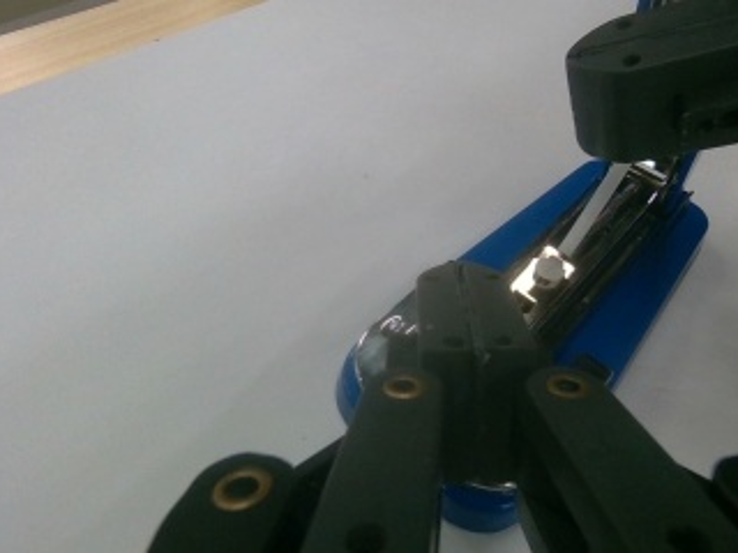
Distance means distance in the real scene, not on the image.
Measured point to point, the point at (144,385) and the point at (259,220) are 0.065 m apart.
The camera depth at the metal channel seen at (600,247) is 0.125 m.
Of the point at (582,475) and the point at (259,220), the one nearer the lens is the point at (582,475).
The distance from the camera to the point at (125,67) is 0.235 m.
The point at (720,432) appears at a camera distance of 0.125 m.
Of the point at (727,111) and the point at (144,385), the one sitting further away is the point at (144,385).
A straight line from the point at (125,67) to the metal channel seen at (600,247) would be 0.220 m long.
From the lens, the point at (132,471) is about 0.123 m away.
